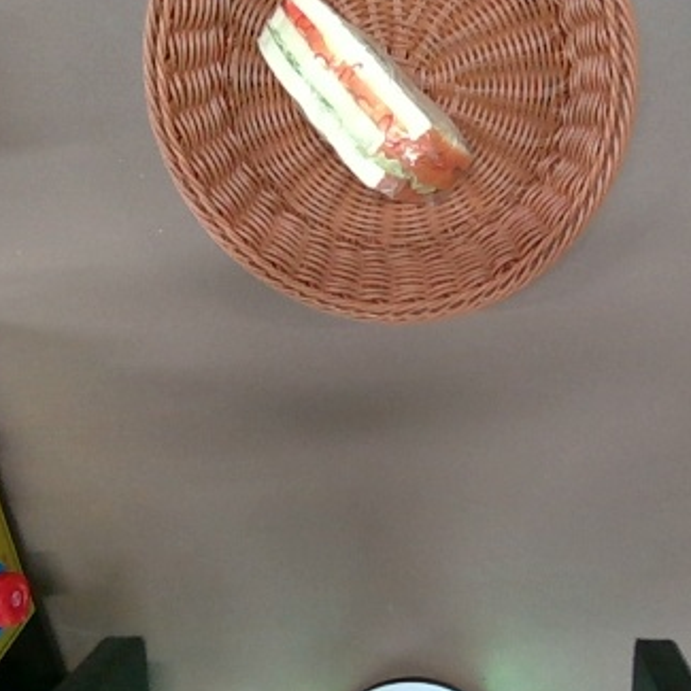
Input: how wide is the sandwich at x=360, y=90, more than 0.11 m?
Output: No
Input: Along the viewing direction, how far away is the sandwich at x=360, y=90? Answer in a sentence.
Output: The range from the camera to the sandwich at x=360, y=90 is 44.8 cm.
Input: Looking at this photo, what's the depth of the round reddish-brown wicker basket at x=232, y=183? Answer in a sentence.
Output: The round reddish-brown wicker basket at x=232, y=183 is at a depth of 53.4 cm.
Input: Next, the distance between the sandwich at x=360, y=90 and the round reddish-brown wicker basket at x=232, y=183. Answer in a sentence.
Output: The real-world distance between the sandwich at x=360, y=90 and the round reddish-brown wicker basket at x=232, y=183 is approximately 13.0 cm.
